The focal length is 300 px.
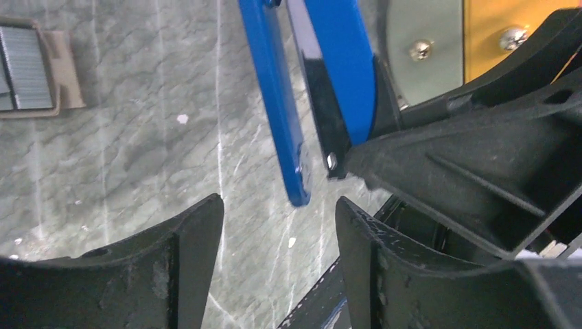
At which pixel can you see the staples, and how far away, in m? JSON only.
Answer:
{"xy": [26, 68], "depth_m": 0.132}

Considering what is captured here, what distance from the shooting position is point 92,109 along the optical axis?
158 mm

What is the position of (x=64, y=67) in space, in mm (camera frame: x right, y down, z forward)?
(-110, -48, 142)

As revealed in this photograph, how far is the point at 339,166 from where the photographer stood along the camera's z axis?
145mm

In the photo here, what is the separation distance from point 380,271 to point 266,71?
93mm

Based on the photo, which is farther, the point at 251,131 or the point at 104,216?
the point at 251,131

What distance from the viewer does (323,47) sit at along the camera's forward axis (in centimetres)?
12.2

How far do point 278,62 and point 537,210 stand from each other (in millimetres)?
121

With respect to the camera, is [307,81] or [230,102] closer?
[307,81]

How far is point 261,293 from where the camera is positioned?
0.27 metres

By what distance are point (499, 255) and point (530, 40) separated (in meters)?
0.11

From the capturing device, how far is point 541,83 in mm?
140

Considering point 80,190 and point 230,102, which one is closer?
point 80,190

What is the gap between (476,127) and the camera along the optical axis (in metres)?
0.12

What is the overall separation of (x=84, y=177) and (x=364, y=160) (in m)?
0.15

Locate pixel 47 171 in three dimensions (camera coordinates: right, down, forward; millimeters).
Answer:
(-122, 2, 147)

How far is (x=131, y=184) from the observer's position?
0.18 m

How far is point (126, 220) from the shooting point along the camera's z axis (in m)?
0.18
